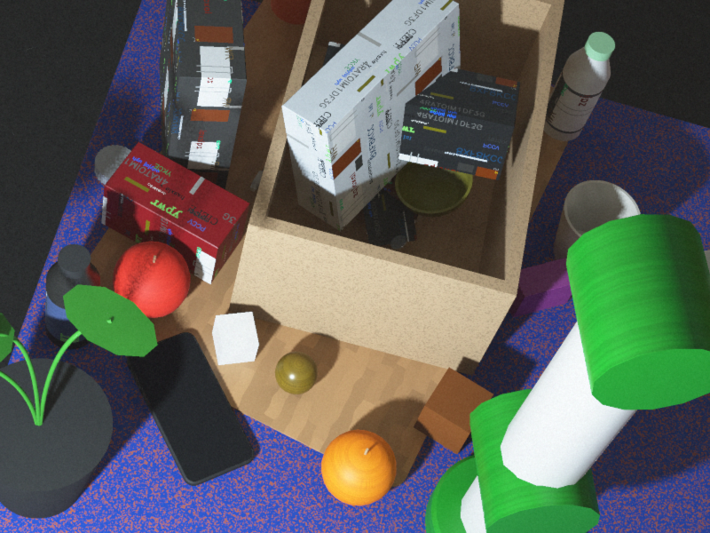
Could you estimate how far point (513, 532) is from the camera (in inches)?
53.11

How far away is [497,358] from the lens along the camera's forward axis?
1595mm

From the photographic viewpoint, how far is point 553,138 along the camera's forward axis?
1753 mm

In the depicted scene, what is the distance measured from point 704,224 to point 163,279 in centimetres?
63.5

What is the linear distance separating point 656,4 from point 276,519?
5.252ft

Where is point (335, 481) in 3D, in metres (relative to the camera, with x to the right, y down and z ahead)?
(-0.019, 0.202, 1.438)

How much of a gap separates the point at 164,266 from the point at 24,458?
25.9 centimetres

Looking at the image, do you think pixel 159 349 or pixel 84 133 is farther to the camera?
pixel 84 133

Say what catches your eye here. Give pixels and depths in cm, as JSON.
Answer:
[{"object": "bottle", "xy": [579, 88], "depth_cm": 167.2}, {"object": "cube", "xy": [235, 338], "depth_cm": 150.7}]

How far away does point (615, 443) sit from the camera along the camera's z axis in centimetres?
156.9

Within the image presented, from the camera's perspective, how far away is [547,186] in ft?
5.640

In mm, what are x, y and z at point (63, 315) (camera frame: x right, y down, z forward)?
(-277, 47, 1451)

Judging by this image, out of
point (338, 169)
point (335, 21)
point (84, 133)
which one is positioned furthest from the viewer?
point (84, 133)

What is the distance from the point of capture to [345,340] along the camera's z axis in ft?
5.141

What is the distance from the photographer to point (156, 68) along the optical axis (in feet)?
5.588

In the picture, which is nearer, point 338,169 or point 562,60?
point 338,169

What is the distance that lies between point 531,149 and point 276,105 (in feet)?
1.072

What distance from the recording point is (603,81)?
1667mm
